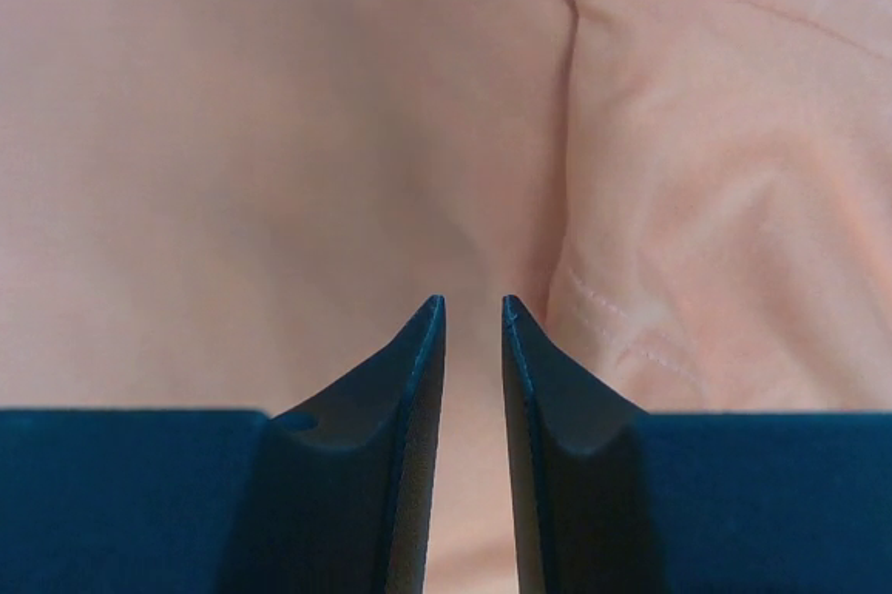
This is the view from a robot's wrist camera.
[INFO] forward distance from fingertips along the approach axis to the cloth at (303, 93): 4 centimetres
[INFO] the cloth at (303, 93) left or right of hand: left
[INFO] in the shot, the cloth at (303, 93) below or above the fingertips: above
